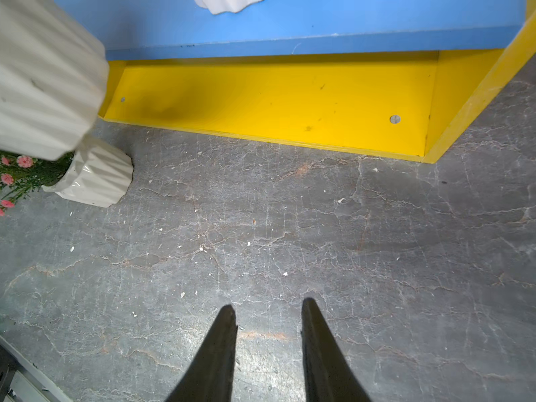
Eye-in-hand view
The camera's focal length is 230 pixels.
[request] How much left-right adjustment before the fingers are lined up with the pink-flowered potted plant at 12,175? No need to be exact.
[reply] 11 inches to the left
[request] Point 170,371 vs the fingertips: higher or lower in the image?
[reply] Lower
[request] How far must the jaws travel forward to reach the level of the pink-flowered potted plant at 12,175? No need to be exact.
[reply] 6 inches
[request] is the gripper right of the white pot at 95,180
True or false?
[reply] True
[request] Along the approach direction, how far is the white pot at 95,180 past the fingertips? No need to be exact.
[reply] 9 inches
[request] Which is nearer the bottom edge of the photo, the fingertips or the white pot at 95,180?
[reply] The fingertips
